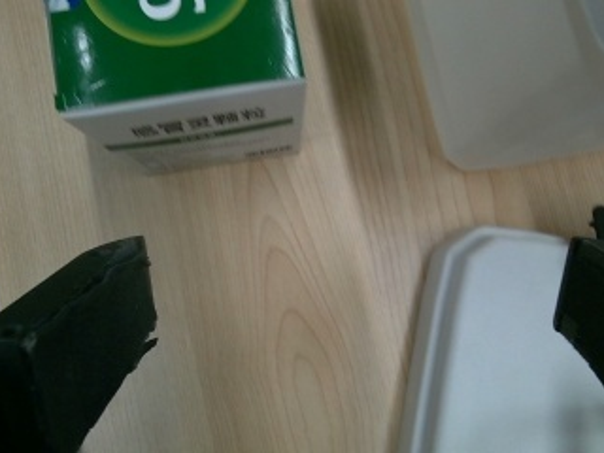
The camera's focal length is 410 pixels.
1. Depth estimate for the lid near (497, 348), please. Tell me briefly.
Measured from the camera, the lid near (497, 348) is 167mm away.
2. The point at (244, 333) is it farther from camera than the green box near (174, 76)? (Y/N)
Y
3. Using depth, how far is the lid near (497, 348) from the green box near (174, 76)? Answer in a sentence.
The segment joining the lid near (497, 348) and the green box near (174, 76) has a length of 160mm.
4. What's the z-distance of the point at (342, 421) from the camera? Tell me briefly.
Measured from the camera, the point at (342, 421) is 187mm away.
